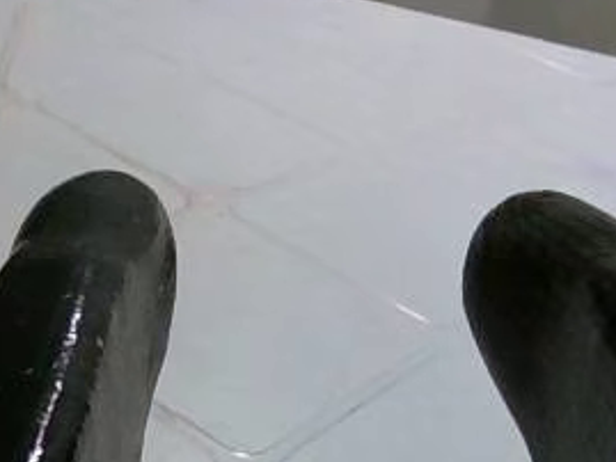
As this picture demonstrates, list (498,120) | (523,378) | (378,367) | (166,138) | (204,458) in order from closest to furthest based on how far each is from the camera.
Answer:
1. (523,378)
2. (204,458)
3. (378,367)
4. (166,138)
5. (498,120)

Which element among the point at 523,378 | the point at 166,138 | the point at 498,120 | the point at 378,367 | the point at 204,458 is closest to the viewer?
the point at 523,378

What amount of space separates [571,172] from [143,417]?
481 millimetres

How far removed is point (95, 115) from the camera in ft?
1.360

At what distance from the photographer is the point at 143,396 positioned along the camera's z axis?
86 mm

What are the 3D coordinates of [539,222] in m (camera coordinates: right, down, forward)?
(0.023, -0.001, 0.093)

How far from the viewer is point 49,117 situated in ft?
1.307

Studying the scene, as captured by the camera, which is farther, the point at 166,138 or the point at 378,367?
the point at 166,138

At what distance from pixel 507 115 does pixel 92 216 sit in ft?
1.763

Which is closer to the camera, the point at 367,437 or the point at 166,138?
the point at 367,437

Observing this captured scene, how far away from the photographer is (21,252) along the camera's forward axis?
0.258ft

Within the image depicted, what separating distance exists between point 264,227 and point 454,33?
43.9 centimetres

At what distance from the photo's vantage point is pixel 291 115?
488 mm

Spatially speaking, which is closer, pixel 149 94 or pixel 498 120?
pixel 149 94

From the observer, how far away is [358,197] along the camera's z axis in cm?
42.2

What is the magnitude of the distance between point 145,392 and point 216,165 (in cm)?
32.3

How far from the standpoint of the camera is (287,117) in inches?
19.00

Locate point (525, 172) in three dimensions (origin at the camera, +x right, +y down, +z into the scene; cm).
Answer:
(11.9, -3.2, 51.4)

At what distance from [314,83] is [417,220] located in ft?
0.518

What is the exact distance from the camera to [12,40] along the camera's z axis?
46.6 cm

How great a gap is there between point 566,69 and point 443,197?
350 mm

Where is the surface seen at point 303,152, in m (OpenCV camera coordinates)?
(-0.002, -0.038, 0.449)

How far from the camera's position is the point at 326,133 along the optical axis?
480 millimetres
